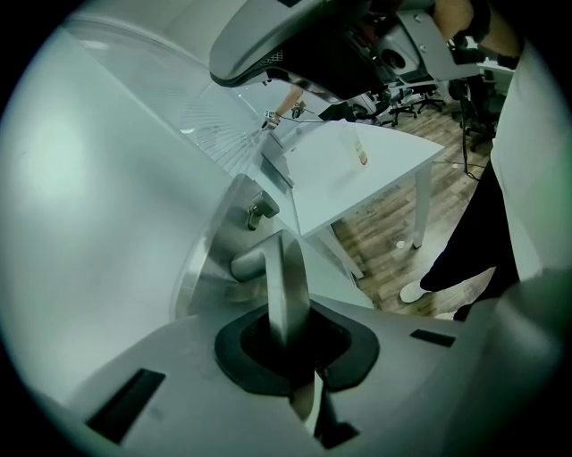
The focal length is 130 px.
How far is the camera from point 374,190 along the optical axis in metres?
0.39

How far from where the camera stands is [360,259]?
1019mm

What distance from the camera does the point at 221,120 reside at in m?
0.51

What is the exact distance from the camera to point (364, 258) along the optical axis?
1.00 metres

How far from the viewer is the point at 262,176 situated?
567mm

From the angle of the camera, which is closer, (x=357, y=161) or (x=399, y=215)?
(x=357, y=161)

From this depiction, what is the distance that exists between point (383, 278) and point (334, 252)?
1.800 ft

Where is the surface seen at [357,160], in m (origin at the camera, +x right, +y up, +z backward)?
(0.255, 0.250, -0.435)

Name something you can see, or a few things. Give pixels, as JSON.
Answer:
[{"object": "flat handle bar", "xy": [284, 278]}, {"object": "pane", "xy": [90, 206]}]

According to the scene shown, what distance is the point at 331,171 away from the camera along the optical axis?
59.3cm

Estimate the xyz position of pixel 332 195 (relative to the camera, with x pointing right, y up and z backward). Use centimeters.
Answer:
(16.7, 12.8, -50.1)

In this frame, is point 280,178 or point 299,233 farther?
point 280,178

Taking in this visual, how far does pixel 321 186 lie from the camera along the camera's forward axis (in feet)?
1.89

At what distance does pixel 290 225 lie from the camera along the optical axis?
1.627 feet

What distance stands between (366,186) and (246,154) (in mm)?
516

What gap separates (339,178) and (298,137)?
47.93 inches

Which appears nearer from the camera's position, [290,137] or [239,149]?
[239,149]

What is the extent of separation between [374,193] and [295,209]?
1.132 ft
